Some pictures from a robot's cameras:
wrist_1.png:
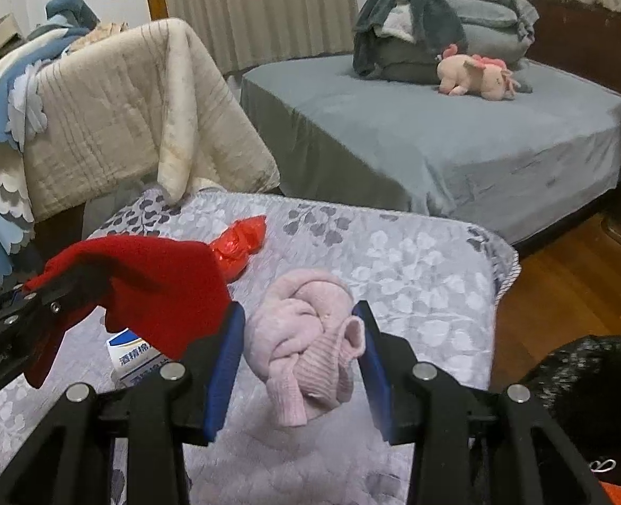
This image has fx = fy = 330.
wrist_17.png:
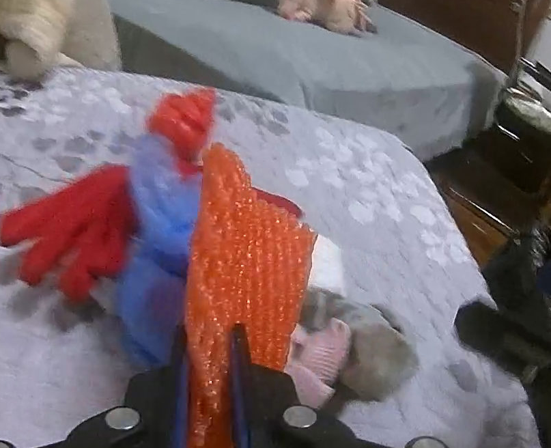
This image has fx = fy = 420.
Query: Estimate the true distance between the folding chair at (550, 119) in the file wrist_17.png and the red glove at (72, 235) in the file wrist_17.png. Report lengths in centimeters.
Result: 166.3 centimeters.
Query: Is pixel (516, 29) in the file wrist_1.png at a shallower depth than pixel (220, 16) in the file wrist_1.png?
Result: Yes.
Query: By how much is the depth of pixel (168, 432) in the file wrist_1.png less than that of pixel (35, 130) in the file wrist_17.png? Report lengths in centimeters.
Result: 25.2 centimeters.
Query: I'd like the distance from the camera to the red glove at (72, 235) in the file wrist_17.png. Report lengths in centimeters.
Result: 18.1 centimeters.
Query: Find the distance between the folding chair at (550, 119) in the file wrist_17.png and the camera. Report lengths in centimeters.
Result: 130.6 centimeters.
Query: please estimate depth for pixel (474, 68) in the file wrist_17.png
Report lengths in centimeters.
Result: 165.8 centimeters.
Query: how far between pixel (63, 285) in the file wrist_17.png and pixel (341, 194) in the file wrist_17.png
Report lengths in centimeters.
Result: 25.0 centimeters.
